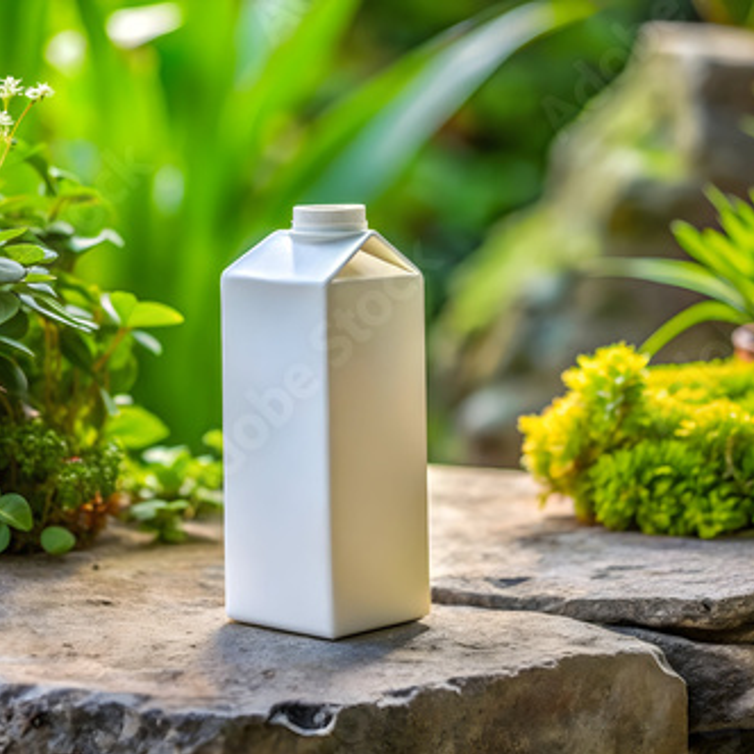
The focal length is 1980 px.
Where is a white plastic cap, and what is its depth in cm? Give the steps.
Position in the image: (328, 219)
Edge pixels: (291, 219), (364, 219)
Span in the image = 364 - 291 = 73 px
Physical span ~ 3.7 cm
Depth = focal length * physical span / span in the image = 1980 * 3.7 / 73 = 100.4 cm
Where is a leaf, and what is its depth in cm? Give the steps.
Position in the image: (691, 321)
Edge pixels: (639, 348), (730, 307)
Span in the image = sqrt((730 - 639)**2 + (348 - 307)**2) = 100 px
Physical span ~ 6.7 cm
Depth = focal length * physical span / span in the image = 1980 * 6.7 / 100 = 132.7 cm
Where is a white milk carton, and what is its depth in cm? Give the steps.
Position in the image: (325, 428)
Edge pixels: (321, 205), (325, 637)
Span in the image = sqrt((325 - 321)**2 + (637 - 205)**2) = 432 px
Physical span ~ 21.8 cm
Depth = focal length * physical span / span in the image = 1980 * 21.8 / 432 = 99.9 cm
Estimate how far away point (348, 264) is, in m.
0.991
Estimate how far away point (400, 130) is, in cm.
170.1
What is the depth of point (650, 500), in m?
1.173
